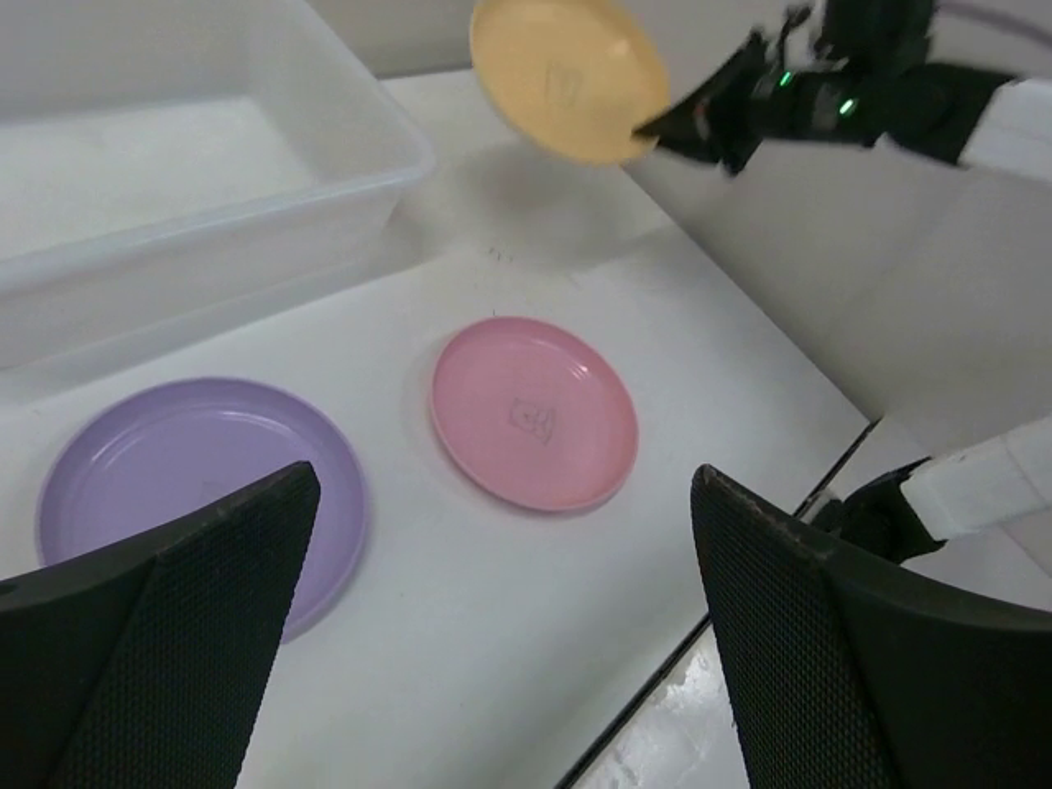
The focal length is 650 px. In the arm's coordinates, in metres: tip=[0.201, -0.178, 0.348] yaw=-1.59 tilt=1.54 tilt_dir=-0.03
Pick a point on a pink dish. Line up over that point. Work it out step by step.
Pink dish: at (531, 410)
Where the gripper would land: (319, 734)
Gap right in the picture: about 0.136 m
Gap up in the picture: about 0.280 m
Picture right, in the arm's axes = (cos(yaw), sin(yaw)) = (cos(-1.59), sin(-1.59)) = (-0.019, -1.000)
Picture up, in the arm's axes = (-sin(yaw), cos(yaw)) = (1.000, -0.019)
Move = gap right * picture right + gap up * picture up = 0.136 * (-0.019, -1.000) + 0.280 * (1.000, -0.019) = (0.277, -0.141) m
Target = tip + move = (0.201, -0.178) + (0.277, -0.141) = (0.478, -0.319) m
Length of the move = sqrt(0.277^2 + (-0.141)^2) = 0.311 m
Lined up before moving (within 0.02 m)? 0.311 >= 0.02, so no
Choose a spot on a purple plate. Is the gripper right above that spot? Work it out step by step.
Purple plate: at (188, 442)
Where the gripper would land: (319, 734)
Gap right in the picture: about -0.128 m
Gap up in the picture: about 0.179 m
Picture right, in the arm's axes = (cos(yaw), sin(yaw)) = (cos(-1.59), sin(-1.59)) = (-0.019, -1.000)
Picture up, in the arm's axes = (-sin(yaw), cos(yaw)) = (1.000, -0.019)
Move = gap right * picture right + gap up * picture up = -0.128 * (-0.019, -1.000) + 0.179 * (1.000, -0.019) = (0.181, 0.125) m
Target = tip + move = (0.201, -0.178) + (0.181, 0.125) = (0.382, -0.053) m
Length of the move = sqrt(0.181^2 + 0.125^2) = 0.220 m
Lined up (within 0.02 m)? 0.220 >= 0.02, so no
